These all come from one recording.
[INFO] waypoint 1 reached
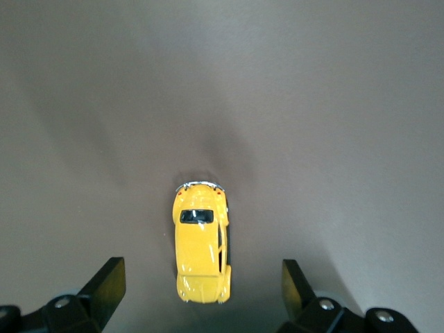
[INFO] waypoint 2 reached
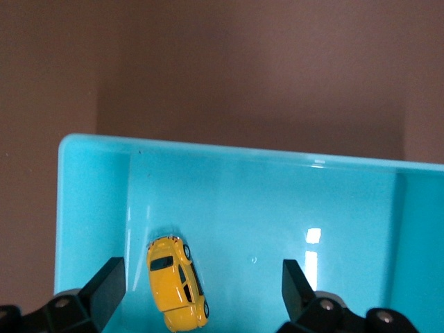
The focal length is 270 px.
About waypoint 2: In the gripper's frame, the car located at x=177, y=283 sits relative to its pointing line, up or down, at 3 inches down.
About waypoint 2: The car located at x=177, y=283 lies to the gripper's left.
